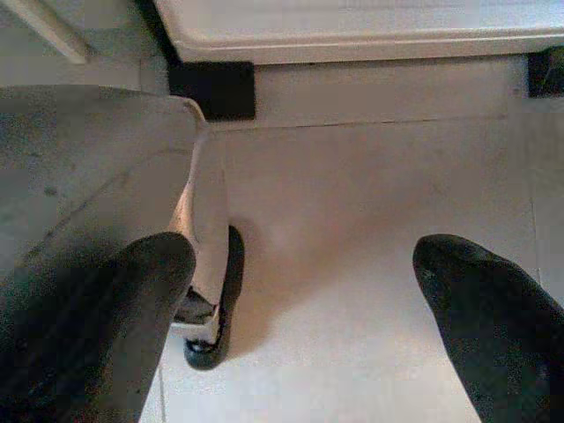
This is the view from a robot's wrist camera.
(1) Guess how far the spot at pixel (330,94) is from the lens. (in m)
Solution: About 0.478 m.
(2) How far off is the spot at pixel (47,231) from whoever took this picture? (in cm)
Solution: About 7.5 cm.
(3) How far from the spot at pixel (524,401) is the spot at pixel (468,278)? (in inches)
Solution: About 1.0 in.
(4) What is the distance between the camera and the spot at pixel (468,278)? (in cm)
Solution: About 7.8 cm.
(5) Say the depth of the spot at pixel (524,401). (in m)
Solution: About 0.064 m.
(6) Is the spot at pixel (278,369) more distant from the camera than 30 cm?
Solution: Yep.
